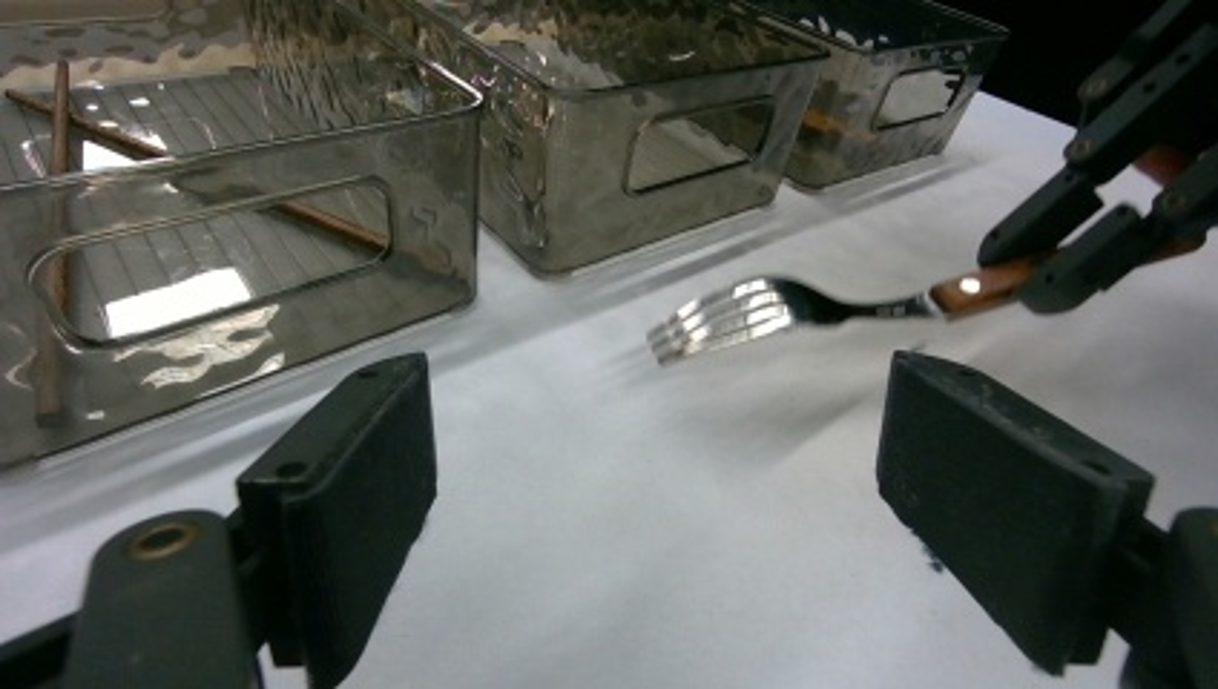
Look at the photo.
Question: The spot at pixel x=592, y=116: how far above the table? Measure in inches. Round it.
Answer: 3 inches.

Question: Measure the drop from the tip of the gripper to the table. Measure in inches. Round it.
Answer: 3 inches.

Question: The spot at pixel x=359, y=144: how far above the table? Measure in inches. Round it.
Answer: 3 inches.

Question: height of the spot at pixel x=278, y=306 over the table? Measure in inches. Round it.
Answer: 1 inch.

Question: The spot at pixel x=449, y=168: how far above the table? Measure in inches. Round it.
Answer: 2 inches.

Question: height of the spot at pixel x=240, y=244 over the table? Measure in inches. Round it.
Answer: 0 inches.

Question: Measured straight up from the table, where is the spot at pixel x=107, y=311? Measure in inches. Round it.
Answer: 0 inches.

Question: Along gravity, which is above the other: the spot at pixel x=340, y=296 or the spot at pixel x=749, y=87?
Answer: The spot at pixel x=749, y=87.

